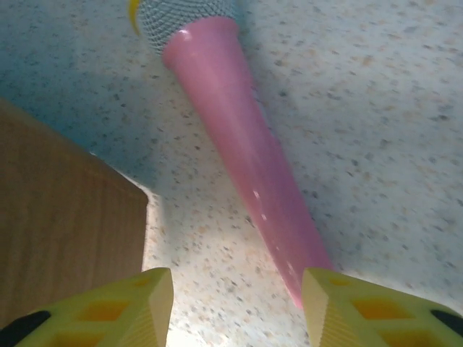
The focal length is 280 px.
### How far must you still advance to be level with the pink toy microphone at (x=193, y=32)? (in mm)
68 mm.

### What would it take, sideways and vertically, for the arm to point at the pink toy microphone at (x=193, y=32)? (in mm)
19 mm left, then 74 mm up.

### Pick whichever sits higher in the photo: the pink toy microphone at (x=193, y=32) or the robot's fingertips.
The pink toy microphone at (x=193, y=32).

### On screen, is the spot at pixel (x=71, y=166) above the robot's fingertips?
Yes.

